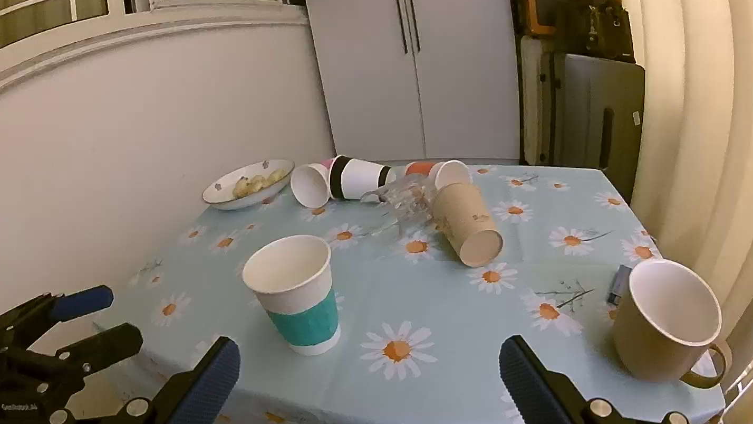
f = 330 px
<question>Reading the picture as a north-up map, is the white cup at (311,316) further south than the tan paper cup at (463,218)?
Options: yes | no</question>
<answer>yes</answer>
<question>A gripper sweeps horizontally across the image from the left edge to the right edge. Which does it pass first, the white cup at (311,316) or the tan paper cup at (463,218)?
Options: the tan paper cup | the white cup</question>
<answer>the white cup</answer>
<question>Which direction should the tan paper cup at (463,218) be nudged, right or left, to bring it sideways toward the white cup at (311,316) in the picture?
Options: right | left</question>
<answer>left</answer>
